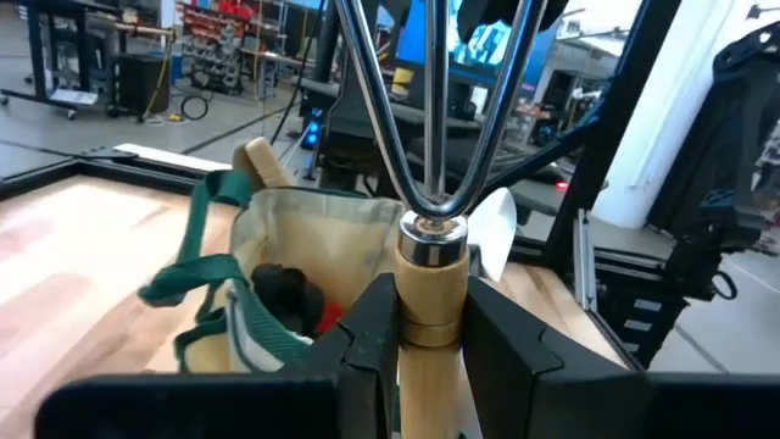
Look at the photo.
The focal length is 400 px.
> Give your best guess for how wide the metal ferrule at <432, 242> is. Use metres. Number only.
0.010
> What's the overall length of the metal ferrule at <432, 242>? Use metres. Number only.
0.015
> Depth to the metal ferrule at <432, 242>, please. Use metres. Number only.
0.086
